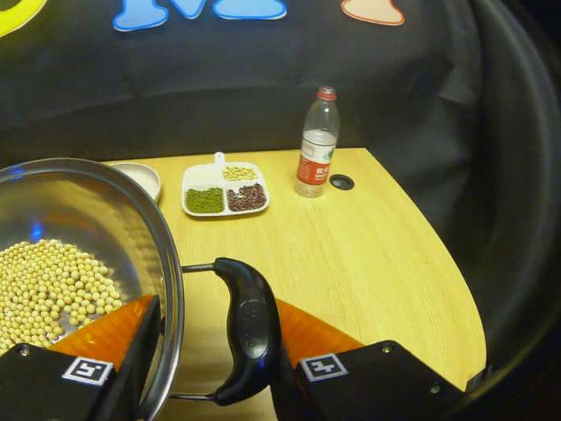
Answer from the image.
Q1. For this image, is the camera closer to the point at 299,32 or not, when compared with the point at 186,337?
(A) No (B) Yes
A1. (A) No

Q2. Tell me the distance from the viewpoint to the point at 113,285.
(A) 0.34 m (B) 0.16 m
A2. (B) 0.16 m

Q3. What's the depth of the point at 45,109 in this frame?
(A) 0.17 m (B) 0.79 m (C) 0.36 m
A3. (C) 0.36 m

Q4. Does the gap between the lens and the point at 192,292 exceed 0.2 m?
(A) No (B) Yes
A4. (B) Yes

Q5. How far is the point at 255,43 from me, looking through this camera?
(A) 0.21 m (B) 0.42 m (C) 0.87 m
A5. (B) 0.42 m

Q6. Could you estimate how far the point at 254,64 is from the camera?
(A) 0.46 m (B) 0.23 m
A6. (A) 0.46 m

